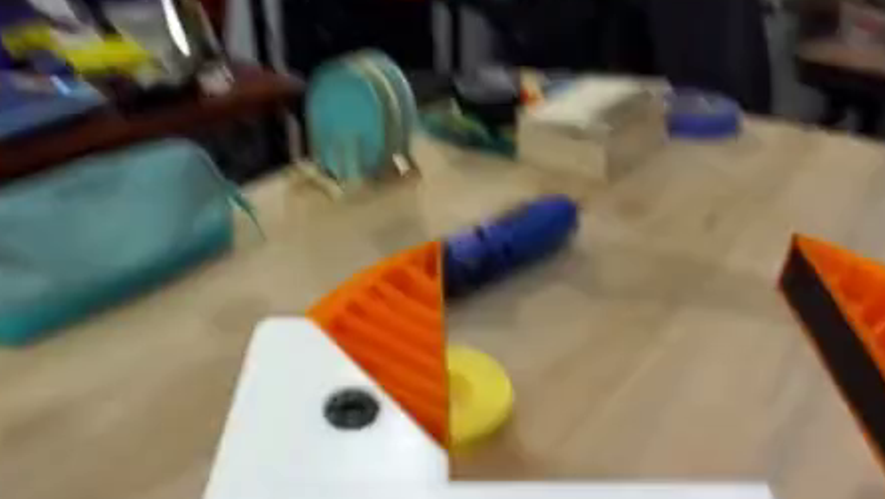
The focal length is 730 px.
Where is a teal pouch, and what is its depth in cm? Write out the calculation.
Pixel: (78, 236)
Opposite edges: (59, 167), (117, 301)
Size in the image = √((117 - 59)² + (301 - 167)²) = 146 px
Actual size ≈ 11.2 cm
Distance from the camera = focal length · actual size / size in the image = 730 · 11.2 / 146 = 56.0 cm
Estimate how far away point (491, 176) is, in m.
0.824
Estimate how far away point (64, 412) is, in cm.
46.4
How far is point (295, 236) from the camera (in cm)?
68.6
